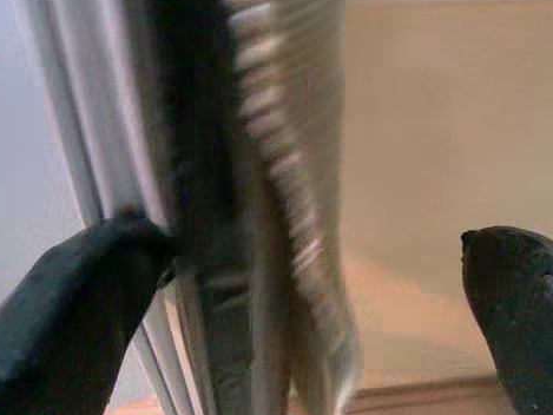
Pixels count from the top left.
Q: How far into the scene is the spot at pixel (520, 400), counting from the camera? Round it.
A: 3in
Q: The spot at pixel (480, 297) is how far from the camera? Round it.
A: 3in
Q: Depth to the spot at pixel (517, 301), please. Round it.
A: 3in
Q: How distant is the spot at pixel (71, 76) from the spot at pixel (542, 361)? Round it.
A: 4in
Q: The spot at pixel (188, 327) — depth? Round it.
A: 4in
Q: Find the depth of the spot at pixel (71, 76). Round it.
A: 3in
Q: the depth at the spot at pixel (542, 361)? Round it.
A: 3in
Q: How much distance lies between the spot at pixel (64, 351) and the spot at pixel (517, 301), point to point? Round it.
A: 3in
